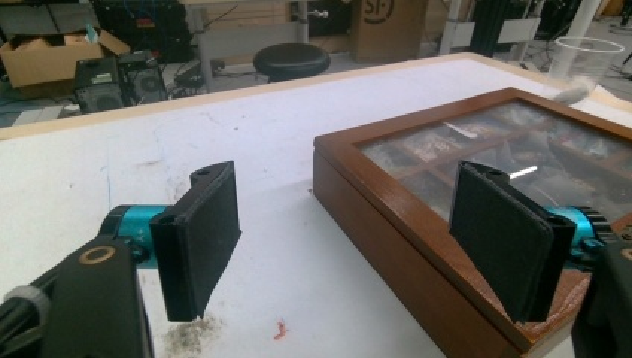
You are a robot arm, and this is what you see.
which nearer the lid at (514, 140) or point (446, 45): The lid at (514, 140).
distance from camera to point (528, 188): 0.23 m.
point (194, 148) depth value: 0.37 m.
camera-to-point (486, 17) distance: 1.32 m.
